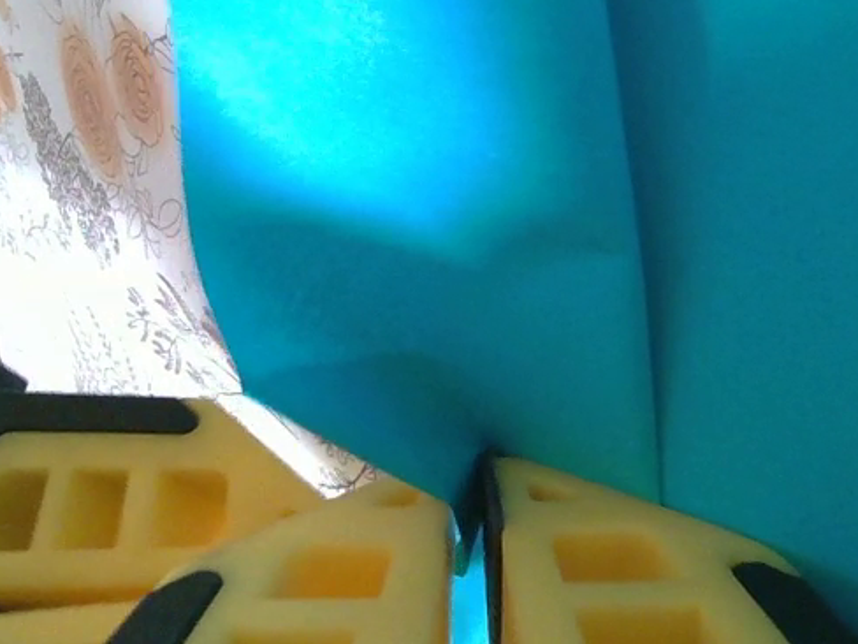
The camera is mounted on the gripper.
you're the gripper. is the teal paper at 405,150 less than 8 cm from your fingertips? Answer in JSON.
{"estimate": true}
